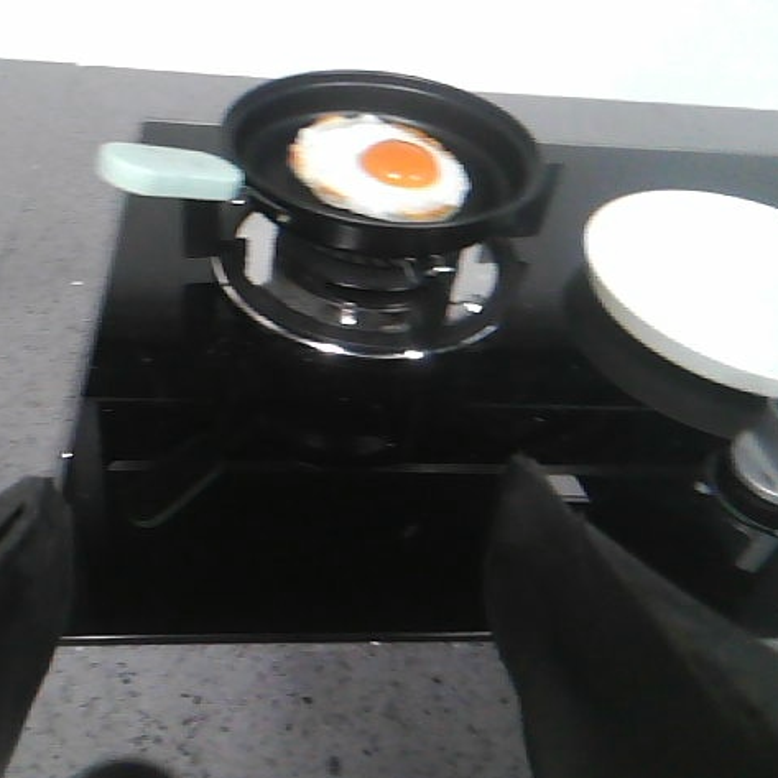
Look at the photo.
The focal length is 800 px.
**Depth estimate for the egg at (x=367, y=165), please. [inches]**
16.4 in

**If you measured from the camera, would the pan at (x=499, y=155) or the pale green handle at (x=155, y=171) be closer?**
the pale green handle

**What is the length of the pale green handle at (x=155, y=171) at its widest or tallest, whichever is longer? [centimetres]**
6.2 cm

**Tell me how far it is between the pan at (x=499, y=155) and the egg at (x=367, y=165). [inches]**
2.9 in

